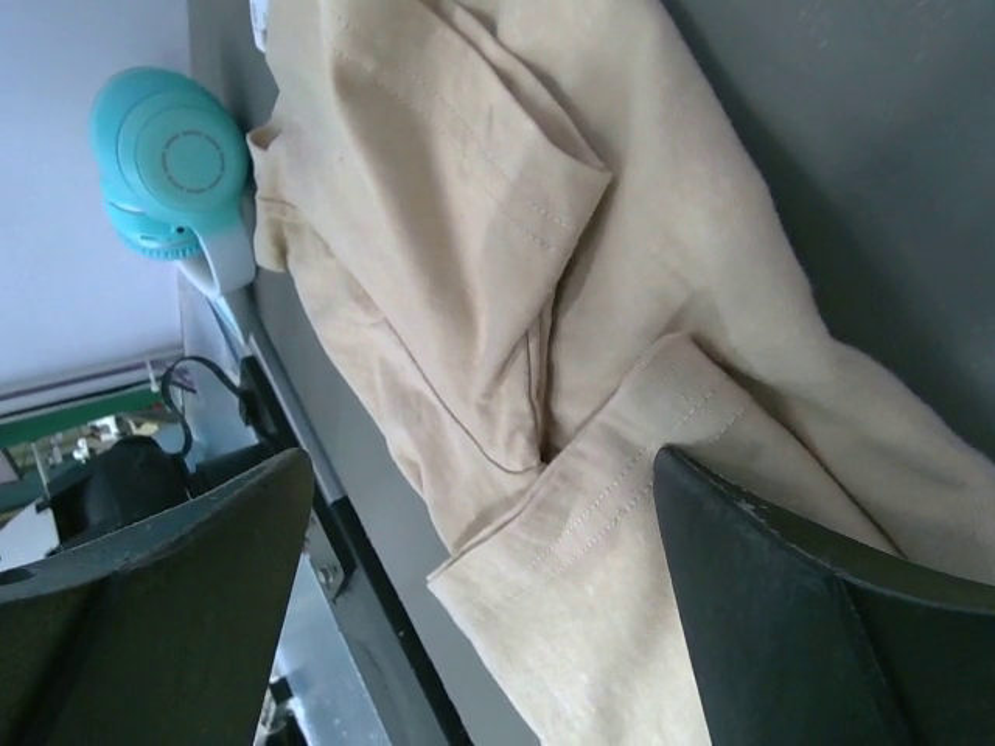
side offset the tan shirt at x=516, y=210: 1 centimeter right.
the teal round headphones at x=167, y=143 horizontal offset from tool tip: 17 centimeters left.
the teal round headphones at x=167, y=143 depth value: 33 centimeters.
